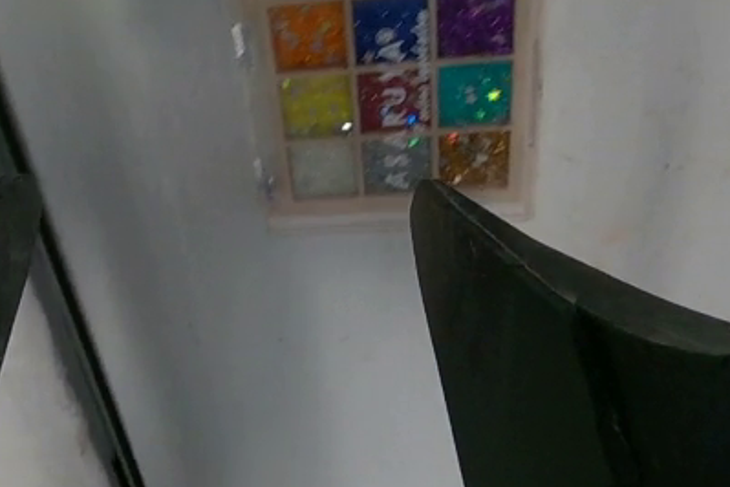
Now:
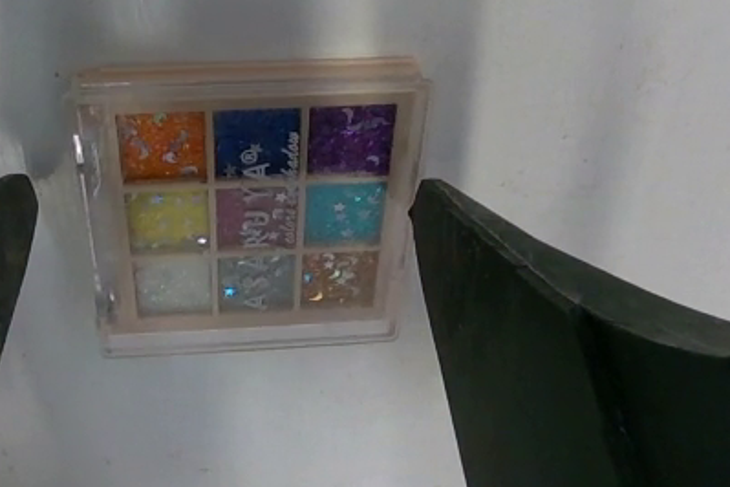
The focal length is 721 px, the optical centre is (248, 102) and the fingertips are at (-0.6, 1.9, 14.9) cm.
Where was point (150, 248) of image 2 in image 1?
[302, 133]
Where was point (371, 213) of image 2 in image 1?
[500, 93]
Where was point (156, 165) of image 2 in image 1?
[304, 54]
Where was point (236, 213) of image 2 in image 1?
[376, 97]
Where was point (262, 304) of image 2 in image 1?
[403, 183]
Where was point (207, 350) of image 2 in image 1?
[357, 230]
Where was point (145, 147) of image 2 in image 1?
[294, 37]
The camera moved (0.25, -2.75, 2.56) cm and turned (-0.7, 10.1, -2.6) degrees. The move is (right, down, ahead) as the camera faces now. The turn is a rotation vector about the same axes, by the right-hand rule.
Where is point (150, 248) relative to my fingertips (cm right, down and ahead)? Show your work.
Same point in image 1: (302, 133)
Lens distortion: small
With the camera's turn undone = (302, 133) rotated by (0.7, -10.1, 2.6) degrees = (173, 124)
Shift in y = 124 - 248 = -124 px
Pixels from centre = 124 - 102 = 22 px
Depth = (focal length * move down - pixels from centre * move ahead) / shift = (721 * (-2.75) - 22 * 2.56) / (-124) = (-1982.75 - 56.32) / (-124) = -2039.07 / (-124) = 16.4 cm
Right of the camera = (x - centre x) * depth / focal length = (150 - 248) * 16.4 / 721 = -2.2 cm
Down from the camera = (y - centre y) * depth / focal length = (248 - 102) * 16.4 / 721 = 3.3 cm
From the fingertips = (right, down, depth) - fingertips = (-2.2, 3.3, 16.4) - (-0.6, 1.9, 14.9) = (-1.6, 1.4, 1.5) cm
If I closed now, would that point be between the fingertips? no
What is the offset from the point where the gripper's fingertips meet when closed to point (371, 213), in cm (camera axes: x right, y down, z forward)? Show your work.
Same point in image 1: (500, 93)
Lens distortion: small
With the camera's turn undone = (500, 93) rotated by (0.7, -10.1, 2.6) degrees = (365, 93)
Shift in y = 93 - 213 = -120 px
Pixels from centre = 93 - 102 = -9 px
Depth = (focal length * move down - pixels from centre * move ahead) / shift = (721 * (-2.75) - (-9) * 2.56) / (-120) = (-1982.75 - (-23.04)) / (-120) = -1959.71 / (-120) = 16.3 cm
Right of the camera = (x - centre x) * depth / focal length = (371 - 248) * 16.3 / 721 = 2.8 cm
Down from the camera = (y - centre y) * depth / focal length = (213 - 102) * 16.3 / 721 = 2.5 cm
From the fingertips = (right, down, depth) - fingertips = (2.8, 2.5, 16.3) - (-0.6, 1.9, 14.9) = (3.4, 0.6, 1.4) cm
If I closed now, would that point be between the fingertips? maybe
